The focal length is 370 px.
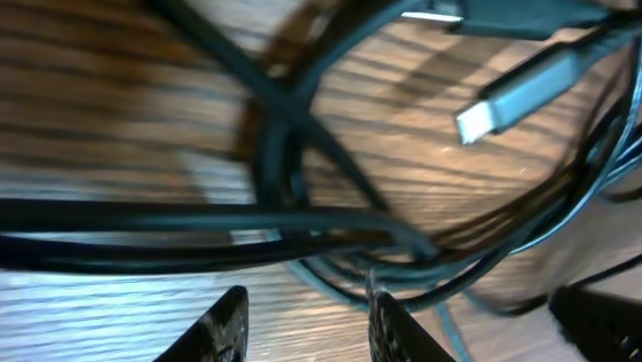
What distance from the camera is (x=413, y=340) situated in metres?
0.067

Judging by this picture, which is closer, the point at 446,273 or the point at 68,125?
the point at 68,125

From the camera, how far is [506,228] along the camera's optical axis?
14.4 centimetres

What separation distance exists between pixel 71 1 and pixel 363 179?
2.85 inches

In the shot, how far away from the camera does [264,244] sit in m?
0.095

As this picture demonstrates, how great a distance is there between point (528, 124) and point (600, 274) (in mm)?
145

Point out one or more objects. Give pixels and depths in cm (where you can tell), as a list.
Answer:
- silver plug (514,101): 10.2 cm
- cables (292,238)

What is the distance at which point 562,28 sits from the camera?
0.098 metres

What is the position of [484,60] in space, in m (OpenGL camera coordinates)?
(0.044, 0.033, -0.100)

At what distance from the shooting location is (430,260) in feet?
0.428

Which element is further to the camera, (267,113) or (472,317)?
(472,317)

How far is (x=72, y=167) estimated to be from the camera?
0.238ft

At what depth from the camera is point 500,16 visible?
87 mm

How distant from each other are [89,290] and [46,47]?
0.184 ft

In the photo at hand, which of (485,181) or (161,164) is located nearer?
(161,164)

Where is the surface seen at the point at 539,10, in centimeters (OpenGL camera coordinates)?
(5.4, 4.2, -9.1)

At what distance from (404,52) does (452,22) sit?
0.013 m

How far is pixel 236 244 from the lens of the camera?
9.6 cm
